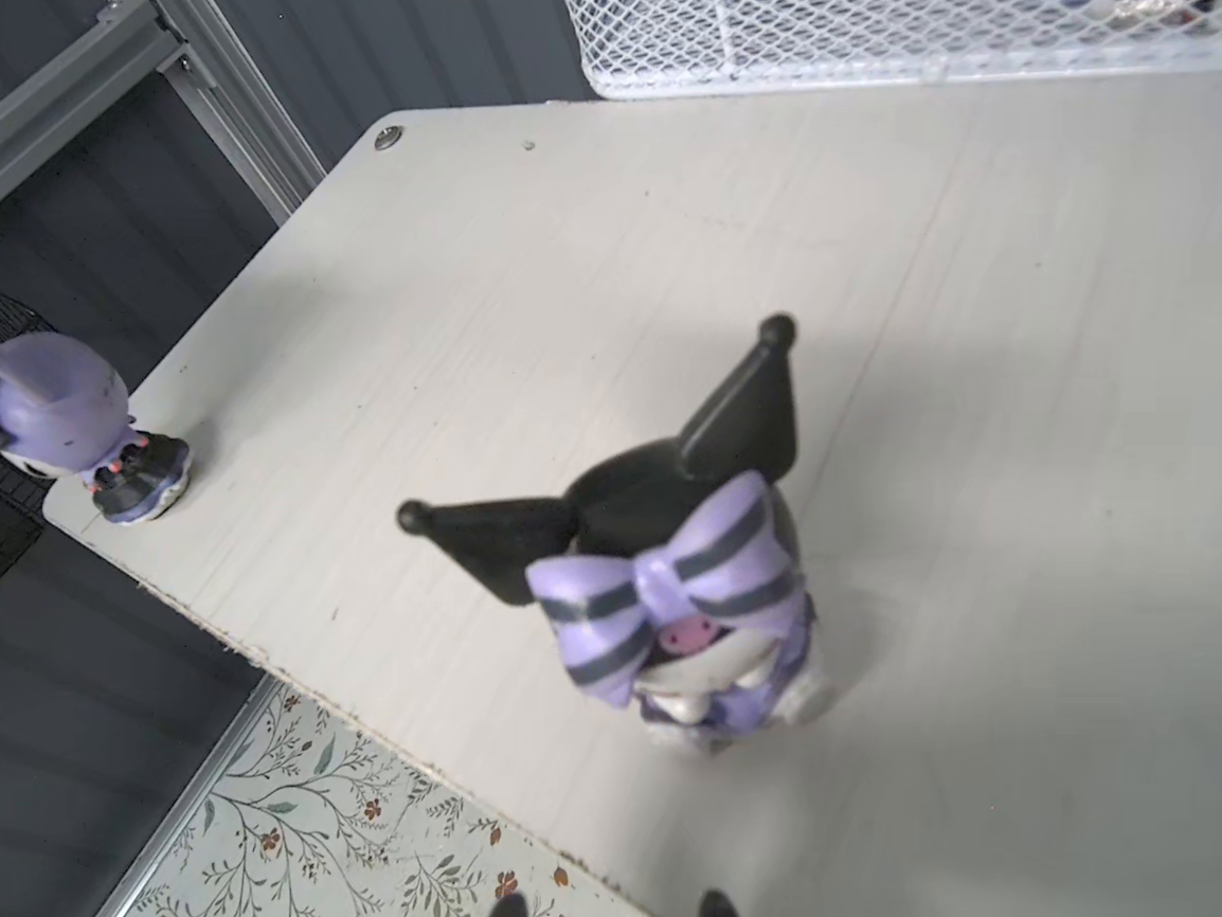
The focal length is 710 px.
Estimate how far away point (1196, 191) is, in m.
0.142
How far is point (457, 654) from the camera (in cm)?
14.6
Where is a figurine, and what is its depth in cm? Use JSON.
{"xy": [660, 572], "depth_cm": 8.2}
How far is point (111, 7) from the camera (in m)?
0.483
